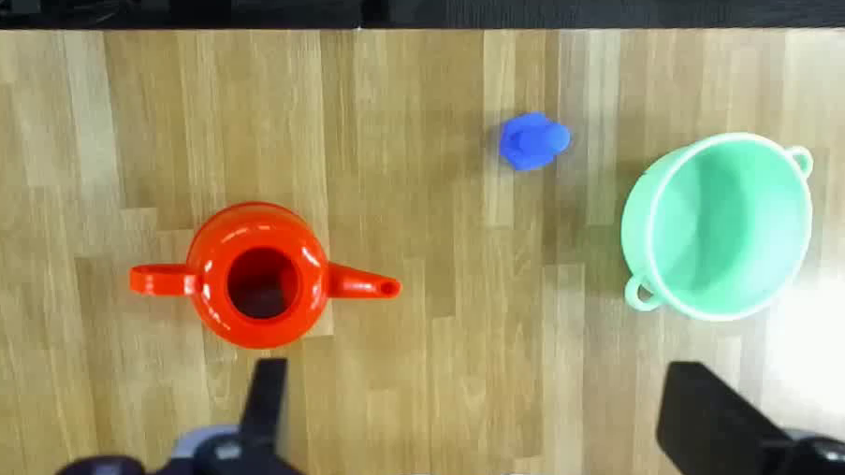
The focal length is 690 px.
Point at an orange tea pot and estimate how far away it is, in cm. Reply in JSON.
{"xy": [257, 275], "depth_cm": 51.2}
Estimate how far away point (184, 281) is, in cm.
47.8
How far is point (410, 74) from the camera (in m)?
0.560
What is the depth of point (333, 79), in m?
0.550
